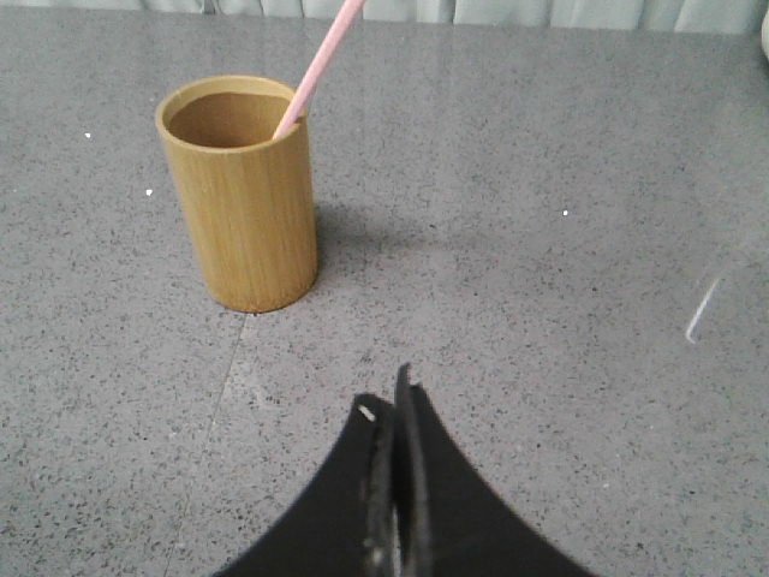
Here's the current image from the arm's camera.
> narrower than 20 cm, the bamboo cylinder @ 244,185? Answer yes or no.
Yes
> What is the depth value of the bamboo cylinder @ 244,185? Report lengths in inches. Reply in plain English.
From where the picture was taken, the bamboo cylinder @ 244,185 is about 12.7 in away.
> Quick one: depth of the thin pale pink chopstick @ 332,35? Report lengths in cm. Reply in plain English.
The thin pale pink chopstick @ 332,35 sits 28.5 cm from the camera.
